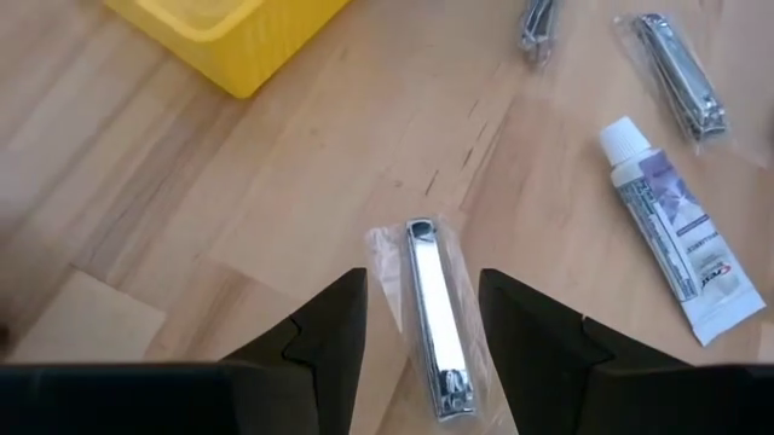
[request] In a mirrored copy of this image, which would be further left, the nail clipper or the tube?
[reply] The tube
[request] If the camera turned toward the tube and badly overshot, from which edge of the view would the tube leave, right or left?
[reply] Left
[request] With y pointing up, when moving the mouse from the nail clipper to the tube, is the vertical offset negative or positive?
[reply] Positive
